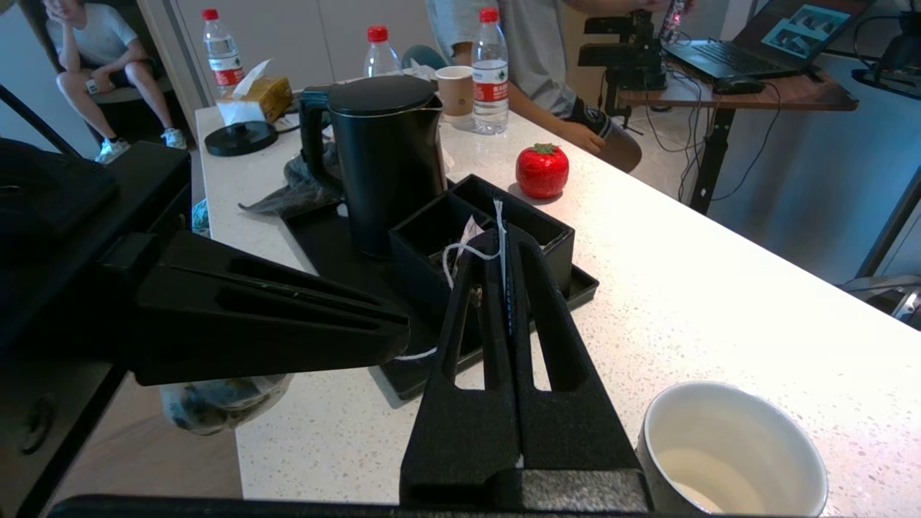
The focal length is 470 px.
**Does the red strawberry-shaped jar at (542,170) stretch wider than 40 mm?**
Yes.

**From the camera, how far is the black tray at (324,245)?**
605 mm.

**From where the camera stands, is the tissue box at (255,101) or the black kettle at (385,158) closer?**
The black kettle.

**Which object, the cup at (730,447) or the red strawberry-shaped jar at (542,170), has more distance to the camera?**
The red strawberry-shaped jar.

